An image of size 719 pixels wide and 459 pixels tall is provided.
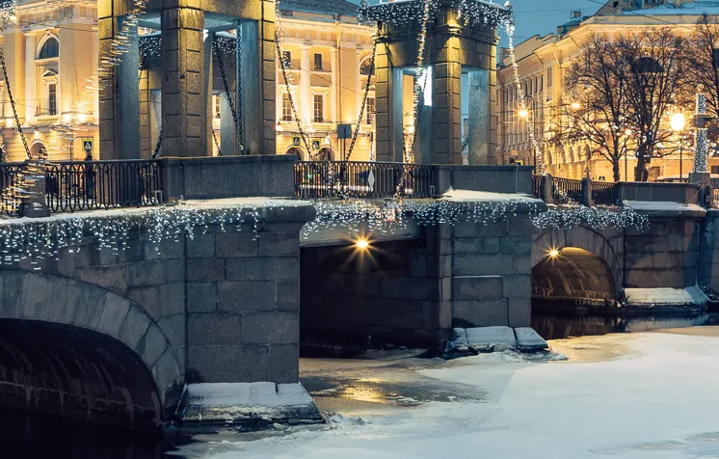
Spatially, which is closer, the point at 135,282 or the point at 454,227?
the point at 135,282

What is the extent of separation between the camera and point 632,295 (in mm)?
33990

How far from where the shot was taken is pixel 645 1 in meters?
73.3

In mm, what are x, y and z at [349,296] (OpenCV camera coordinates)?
(-242, 1529, 24947)

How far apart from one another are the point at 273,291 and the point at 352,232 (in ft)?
13.5

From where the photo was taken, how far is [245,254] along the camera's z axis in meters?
16.6

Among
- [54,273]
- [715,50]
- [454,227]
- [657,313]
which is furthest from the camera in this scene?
[715,50]

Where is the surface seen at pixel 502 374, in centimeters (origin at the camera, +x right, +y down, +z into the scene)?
(274, 279, 2133)

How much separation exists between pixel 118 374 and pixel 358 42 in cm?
5237

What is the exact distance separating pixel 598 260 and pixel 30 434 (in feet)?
66.0

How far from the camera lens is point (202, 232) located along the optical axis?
53.7 ft

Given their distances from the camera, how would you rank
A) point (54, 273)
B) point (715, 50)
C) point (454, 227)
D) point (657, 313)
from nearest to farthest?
point (54, 273)
point (454, 227)
point (657, 313)
point (715, 50)

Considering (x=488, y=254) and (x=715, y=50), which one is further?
(x=715, y=50)

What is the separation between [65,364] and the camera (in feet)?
59.6

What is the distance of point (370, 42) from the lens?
6900 cm

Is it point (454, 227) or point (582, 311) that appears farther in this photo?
point (582, 311)

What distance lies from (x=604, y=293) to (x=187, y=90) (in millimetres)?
20455

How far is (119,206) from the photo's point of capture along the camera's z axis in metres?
15.6

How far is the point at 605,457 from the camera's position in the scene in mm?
15542

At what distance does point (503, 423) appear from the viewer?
17518 mm

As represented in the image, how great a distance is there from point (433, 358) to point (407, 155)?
9919 millimetres

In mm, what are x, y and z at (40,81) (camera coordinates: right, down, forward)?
(-17767, -8252, 59055)

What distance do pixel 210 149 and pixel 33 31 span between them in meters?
44.6
